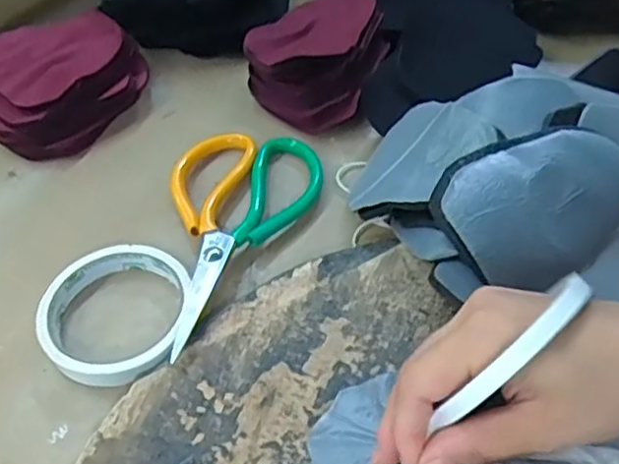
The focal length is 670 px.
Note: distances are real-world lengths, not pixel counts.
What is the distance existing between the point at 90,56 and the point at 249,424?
302 mm

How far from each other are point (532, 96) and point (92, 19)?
0.326m

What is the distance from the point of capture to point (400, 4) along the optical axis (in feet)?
1.688

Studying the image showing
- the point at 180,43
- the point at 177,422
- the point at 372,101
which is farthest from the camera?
the point at 180,43

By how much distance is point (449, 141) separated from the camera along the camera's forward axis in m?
0.412

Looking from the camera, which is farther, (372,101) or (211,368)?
(372,101)

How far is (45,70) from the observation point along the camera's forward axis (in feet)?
1.628

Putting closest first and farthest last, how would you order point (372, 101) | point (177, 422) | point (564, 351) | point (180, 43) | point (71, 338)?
point (564, 351) → point (177, 422) → point (71, 338) → point (372, 101) → point (180, 43)

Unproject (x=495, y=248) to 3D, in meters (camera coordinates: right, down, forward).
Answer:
(0.100, 0.009, 0.359)

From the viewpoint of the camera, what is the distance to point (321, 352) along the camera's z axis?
36.9 centimetres

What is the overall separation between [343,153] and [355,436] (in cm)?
22.6

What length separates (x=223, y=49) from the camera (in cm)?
55.6

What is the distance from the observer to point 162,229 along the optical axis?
1.444 ft

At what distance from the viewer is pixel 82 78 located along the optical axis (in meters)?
0.487

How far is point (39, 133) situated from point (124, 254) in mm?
129

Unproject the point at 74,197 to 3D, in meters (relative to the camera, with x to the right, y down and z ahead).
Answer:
(-0.162, -0.024, 0.472)

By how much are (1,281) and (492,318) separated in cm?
31.5

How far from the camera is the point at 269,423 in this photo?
0.345 metres

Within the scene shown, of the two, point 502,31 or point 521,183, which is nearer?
point 521,183

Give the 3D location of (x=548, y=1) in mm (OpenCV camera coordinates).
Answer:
(188, -182, 529)

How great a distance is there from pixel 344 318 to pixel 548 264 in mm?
116

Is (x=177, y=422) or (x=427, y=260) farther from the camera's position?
(x=427, y=260)

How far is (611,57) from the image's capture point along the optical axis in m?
0.507
